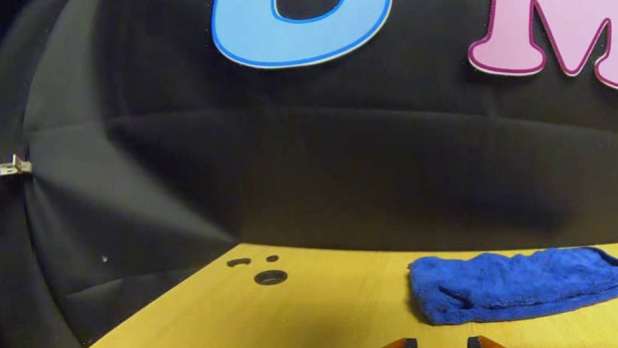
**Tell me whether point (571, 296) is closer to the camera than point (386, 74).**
Yes.

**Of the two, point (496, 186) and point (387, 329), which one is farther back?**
Point (496, 186).

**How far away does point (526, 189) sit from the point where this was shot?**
41.8 cm.

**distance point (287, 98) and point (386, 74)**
15.4 cm.

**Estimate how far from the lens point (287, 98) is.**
48.8 cm.

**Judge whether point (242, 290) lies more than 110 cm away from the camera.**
No.

